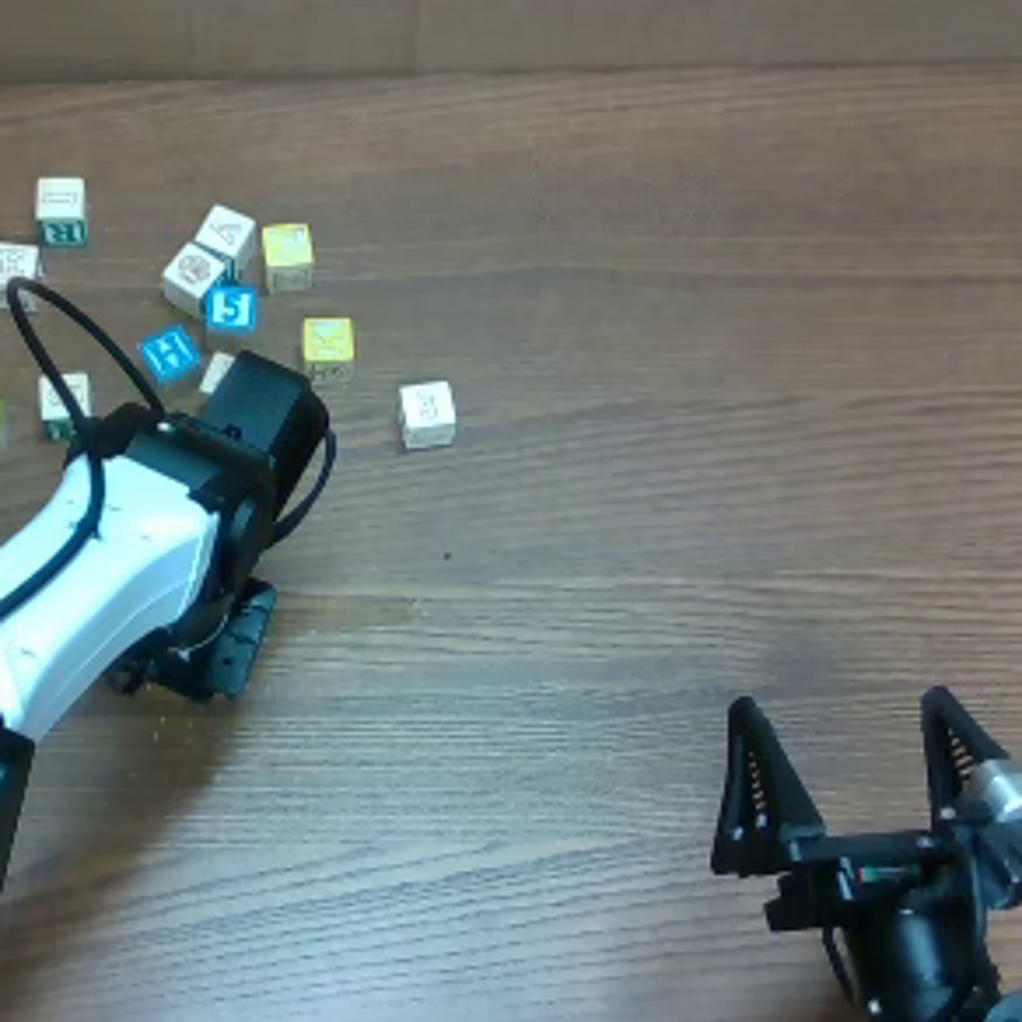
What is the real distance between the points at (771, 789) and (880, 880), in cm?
5.7
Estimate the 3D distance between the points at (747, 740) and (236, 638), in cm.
26.0
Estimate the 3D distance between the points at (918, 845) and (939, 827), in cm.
8.6
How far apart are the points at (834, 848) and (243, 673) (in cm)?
30.3
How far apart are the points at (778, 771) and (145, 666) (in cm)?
31.5
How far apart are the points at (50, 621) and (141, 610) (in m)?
0.071
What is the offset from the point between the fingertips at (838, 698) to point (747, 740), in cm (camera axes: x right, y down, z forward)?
-4.7, 1.9, -1.5
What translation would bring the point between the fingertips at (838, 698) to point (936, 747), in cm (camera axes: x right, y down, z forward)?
5.0, 2.4, 0.9
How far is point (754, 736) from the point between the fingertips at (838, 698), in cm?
5.8
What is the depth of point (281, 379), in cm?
73.8
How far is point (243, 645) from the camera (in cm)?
83.0
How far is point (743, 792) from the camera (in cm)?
73.1
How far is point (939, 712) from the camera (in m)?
0.752
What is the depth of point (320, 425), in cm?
76.7
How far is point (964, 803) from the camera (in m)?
0.757
